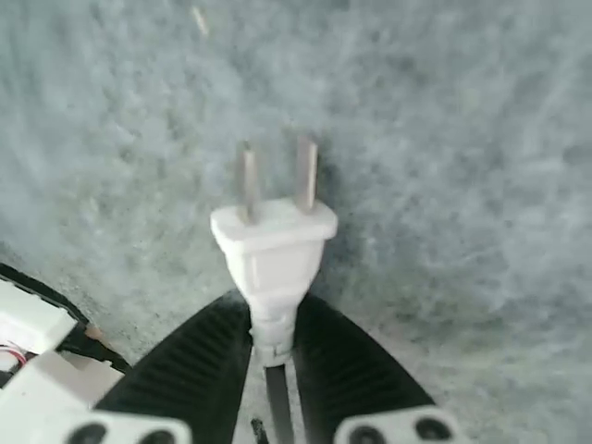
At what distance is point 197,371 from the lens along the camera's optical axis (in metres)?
0.092

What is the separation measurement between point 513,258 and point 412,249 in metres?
0.019

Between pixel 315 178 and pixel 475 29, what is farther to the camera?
pixel 315 178

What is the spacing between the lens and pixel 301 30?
6.7cm

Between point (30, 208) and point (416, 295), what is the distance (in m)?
0.139

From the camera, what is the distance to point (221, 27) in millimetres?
74

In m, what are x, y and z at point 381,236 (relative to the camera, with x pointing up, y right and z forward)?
(-0.003, 0.016, 0.090)

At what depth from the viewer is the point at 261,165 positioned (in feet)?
0.298

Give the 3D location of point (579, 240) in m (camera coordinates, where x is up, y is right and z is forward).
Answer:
(-0.003, 0.047, 0.072)

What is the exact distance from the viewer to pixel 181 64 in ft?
0.268

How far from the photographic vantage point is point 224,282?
12.9 cm

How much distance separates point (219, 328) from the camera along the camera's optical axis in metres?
0.104

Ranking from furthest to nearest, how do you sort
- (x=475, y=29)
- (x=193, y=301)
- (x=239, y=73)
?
(x=193, y=301)
(x=239, y=73)
(x=475, y=29)

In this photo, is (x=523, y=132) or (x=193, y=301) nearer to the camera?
(x=523, y=132)

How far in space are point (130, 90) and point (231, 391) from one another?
0.235ft

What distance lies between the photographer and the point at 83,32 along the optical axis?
3.39 inches

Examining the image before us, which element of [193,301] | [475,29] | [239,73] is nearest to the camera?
[475,29]

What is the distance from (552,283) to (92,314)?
0.191m

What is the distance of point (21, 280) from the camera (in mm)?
202

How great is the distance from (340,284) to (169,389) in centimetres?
4.6

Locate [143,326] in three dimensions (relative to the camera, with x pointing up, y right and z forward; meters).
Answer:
(-0.044, -0.069, 0.178)

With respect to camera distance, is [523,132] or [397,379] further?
[397,379]
